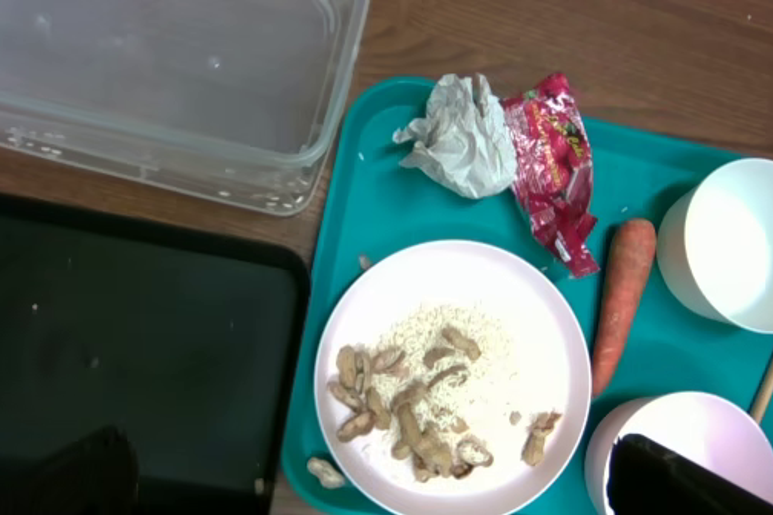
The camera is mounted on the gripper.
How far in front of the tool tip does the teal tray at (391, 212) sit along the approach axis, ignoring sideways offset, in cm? Only counting the approach direction, the teal tray at (391, 212) is forward of the fingertip plane by 26.9 centimeters.
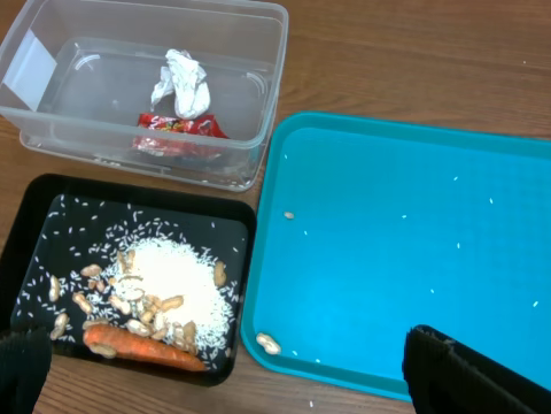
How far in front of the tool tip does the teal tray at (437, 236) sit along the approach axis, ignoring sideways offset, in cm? Only counting the approach direction, the teal tray at (437, 236) is forward of the fingertip plane by 28.5 centimeters.
